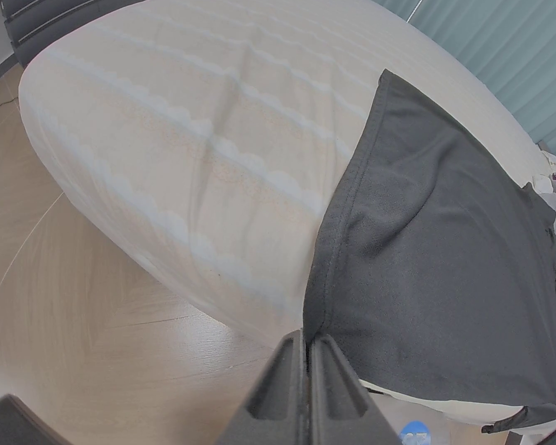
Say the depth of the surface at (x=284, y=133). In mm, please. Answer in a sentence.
I'd estimate 189 millimetres.
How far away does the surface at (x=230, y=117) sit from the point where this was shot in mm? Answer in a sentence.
I'd say 183 millimetres.
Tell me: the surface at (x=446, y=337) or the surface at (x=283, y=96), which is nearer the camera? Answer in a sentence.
The surface at (x=446, y=337) is closer.
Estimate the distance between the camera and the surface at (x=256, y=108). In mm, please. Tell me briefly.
About 194 millimetres.
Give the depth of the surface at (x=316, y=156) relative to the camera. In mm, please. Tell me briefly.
186 millimetres or so.
